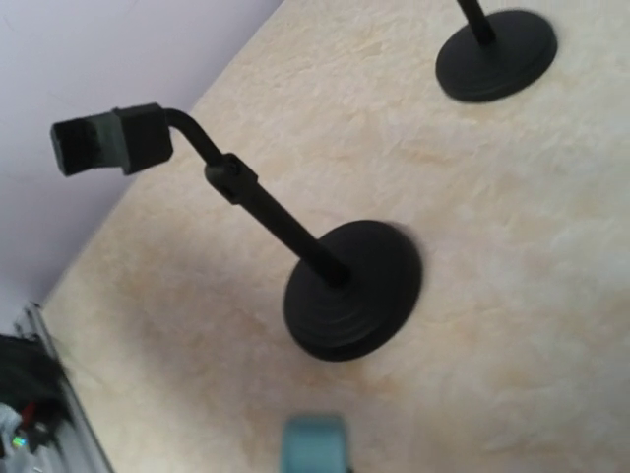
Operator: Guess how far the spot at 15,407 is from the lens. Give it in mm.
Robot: 541 millimeters
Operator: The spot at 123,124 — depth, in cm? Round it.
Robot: 19 centimeters
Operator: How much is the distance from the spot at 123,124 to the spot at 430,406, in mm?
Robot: 228 millimeters
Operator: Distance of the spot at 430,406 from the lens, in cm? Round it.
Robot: 29 centimeters
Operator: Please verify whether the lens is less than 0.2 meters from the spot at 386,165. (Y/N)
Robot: N
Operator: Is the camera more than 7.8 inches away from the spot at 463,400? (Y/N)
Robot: Y
